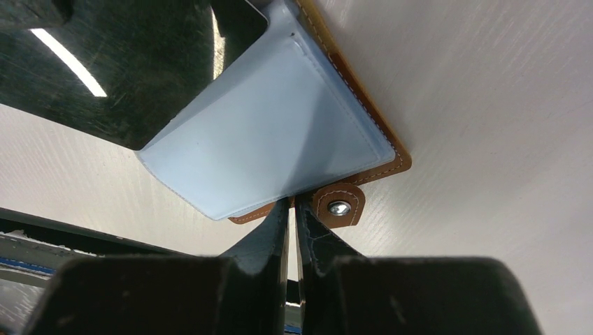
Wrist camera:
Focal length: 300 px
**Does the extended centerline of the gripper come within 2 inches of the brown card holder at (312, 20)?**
No

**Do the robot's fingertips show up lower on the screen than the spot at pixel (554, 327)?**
No.

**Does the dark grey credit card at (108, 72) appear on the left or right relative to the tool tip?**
My answer: left.

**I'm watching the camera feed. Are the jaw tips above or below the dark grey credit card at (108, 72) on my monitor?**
The jaw tips appear below the dark grey credit card at (108, 72) in the picture.

